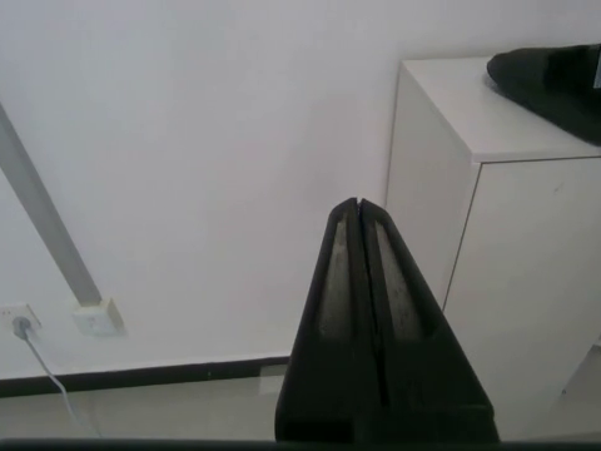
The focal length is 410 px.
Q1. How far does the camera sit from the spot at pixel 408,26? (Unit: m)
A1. 0.479

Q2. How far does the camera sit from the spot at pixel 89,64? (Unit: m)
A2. 0.485

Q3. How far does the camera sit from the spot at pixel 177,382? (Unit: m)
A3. 0.842

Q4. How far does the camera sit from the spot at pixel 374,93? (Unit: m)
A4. 0.520

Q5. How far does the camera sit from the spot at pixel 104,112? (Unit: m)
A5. 0.517

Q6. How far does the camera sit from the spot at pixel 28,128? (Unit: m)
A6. 0.527

